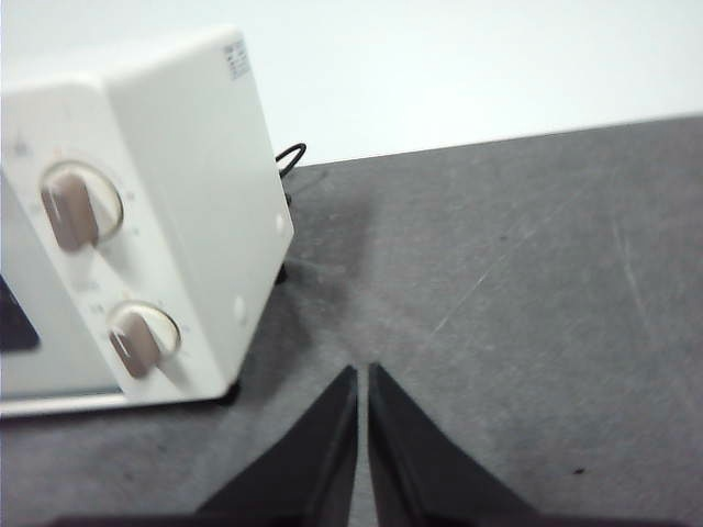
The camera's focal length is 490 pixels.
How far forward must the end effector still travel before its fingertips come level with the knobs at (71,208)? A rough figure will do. Around 4 in to go.
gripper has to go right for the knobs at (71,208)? No
